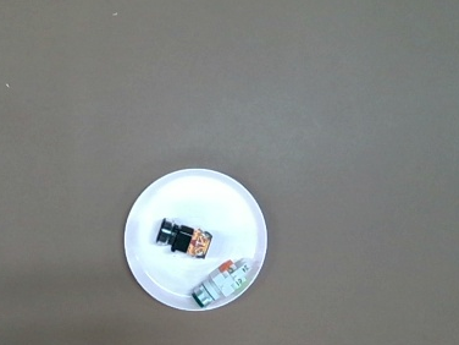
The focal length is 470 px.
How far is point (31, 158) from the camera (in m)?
0.621
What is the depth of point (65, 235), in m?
0.630
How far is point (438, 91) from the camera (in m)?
0.604
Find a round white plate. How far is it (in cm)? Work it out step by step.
Pixel: (200, 198)
Endpoints: (125, 239), (266, 239)
Apparent span = 266 - 125 = 141 px
Real span ≈ 18.3 cm
Depth = focal length * real span / apparent span = 470 * 18.3 / 141 = 61.0 cm
